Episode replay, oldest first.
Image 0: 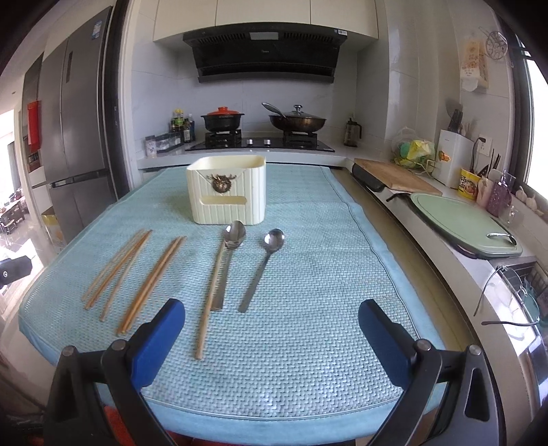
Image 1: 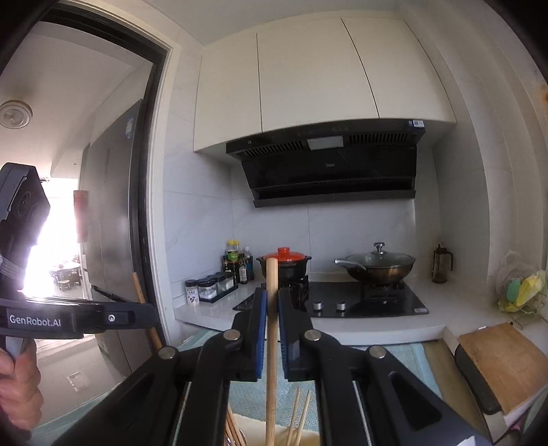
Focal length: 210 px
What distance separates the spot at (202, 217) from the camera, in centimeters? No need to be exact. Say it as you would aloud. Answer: one hundred five centimetres
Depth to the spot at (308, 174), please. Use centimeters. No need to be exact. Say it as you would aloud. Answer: one hundred centimetres
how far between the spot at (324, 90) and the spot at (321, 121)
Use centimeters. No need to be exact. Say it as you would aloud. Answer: seventeen centimetres
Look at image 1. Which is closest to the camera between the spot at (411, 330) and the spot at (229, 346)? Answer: the spot at (229, 346)
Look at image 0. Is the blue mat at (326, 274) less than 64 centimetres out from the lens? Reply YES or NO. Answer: YES
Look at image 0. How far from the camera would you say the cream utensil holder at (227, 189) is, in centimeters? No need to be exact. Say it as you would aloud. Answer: forty-one centimetres
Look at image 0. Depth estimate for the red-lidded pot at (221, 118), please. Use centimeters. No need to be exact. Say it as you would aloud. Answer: one hundred centimetres
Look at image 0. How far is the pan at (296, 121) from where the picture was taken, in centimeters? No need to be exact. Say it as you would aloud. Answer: ninety-five centimetres
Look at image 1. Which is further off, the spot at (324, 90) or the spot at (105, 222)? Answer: the spot at (105, 222)
